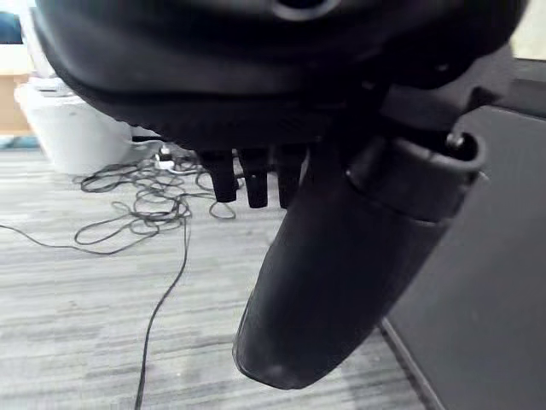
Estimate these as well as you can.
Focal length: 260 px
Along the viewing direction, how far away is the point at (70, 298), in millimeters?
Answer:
739 mm
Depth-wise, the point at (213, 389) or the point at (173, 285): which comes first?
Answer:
the point at (213, 389)
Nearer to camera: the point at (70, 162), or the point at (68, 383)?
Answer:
the point at (68, 383)
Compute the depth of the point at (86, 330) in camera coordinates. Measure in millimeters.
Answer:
666 mm
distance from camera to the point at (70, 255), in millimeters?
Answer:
873 mm
